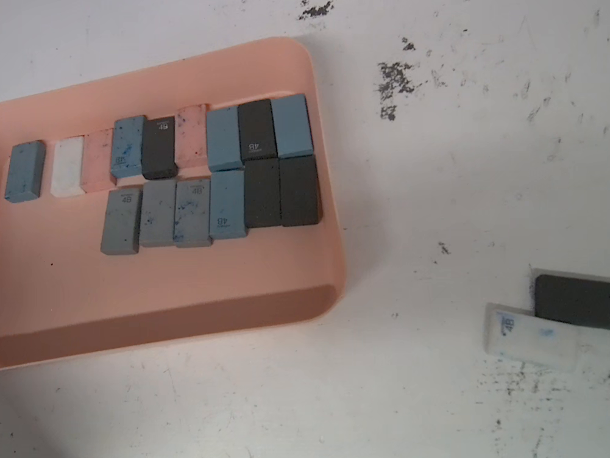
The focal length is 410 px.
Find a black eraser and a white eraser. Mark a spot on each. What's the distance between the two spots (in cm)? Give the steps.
Black eraser: pixel (578, 302), depth: about 23.7 cm
White eraser: pixel (533, 339), depth: about 23.5 cm
Offset across the image: about 3.4 cm
Depth offset = 23.7 - 23.5 = 0.2 cm
Straight-line distance = sqrt(offset across the image^2 + depth offset^2) = sqrt(3.4^2 + 0.2^2) = 3.4 cm
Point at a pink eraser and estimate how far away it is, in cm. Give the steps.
Position in the image: (192, 116)
Edge pixels: (189, 107), (191, 167)
Span in pixels = sqrt((191 - 189)^2 + (167 - 107)^2) = 60 px
Real span: about 4.7 cm
Distance from the camera = focal length * real span / span in pixels = 410 * 4.7 / 60 = 32.1 cm
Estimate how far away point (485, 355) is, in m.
0.246
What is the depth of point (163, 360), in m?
0.277
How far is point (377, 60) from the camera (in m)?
0.311
